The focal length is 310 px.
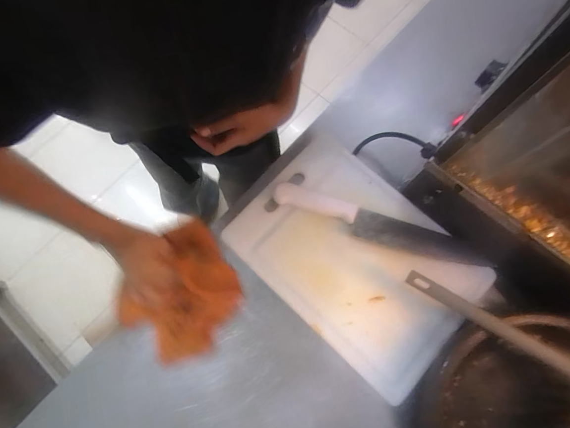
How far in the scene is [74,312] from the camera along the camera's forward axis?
1.192 meters

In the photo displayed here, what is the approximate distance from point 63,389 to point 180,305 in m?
0.197

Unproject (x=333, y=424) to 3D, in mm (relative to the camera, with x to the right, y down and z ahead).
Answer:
(70, 305, 453)

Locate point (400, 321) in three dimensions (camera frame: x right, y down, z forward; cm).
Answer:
(16.3, 15.1, 44.0)

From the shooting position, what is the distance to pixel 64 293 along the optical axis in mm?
1208

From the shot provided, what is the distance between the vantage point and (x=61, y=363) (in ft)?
3.731

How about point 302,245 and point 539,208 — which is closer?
point 539,208

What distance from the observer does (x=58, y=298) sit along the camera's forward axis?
1.207m

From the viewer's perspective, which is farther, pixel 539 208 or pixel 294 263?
pixel 294 263

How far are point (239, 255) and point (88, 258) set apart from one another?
1.037 meters

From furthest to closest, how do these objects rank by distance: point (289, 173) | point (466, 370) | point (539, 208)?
point (289, 173) > point (466, 370) > point (539, 208)

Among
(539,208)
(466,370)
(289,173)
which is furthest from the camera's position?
(289,173)

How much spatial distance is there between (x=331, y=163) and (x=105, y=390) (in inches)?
18.64

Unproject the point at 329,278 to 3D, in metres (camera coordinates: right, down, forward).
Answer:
(0.067, 0.096, 0.464)

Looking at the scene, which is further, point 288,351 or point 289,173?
point 289,173

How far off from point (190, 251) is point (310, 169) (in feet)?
0.752

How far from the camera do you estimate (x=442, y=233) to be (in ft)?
1.541

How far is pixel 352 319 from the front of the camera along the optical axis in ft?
1.478

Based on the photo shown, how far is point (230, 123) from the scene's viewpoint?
1.399 ft

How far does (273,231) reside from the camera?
48.9 centimetres

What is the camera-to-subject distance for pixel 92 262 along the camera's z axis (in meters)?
1.226

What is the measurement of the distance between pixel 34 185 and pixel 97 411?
0.318 meters

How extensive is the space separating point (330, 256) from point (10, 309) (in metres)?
1.380
